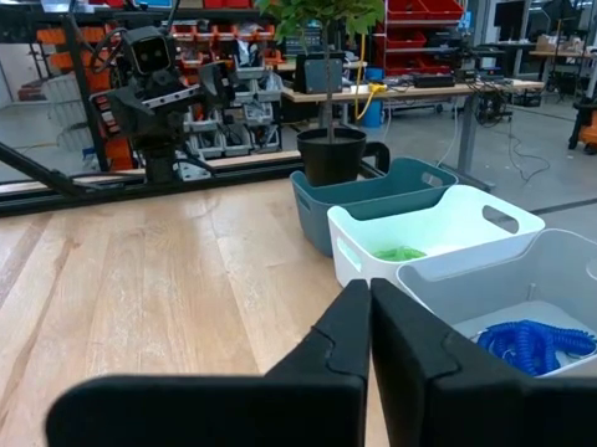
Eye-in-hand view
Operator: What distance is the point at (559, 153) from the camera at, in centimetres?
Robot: 354.6 centimetres
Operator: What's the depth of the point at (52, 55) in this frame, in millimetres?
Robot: 2485 millimetres
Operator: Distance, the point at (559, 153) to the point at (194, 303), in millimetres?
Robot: 4076 millimetres
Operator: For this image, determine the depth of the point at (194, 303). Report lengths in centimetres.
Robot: 42.9 centimetres
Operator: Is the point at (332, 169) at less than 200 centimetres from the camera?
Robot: yes
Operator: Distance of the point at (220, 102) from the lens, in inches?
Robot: 20.2 inches
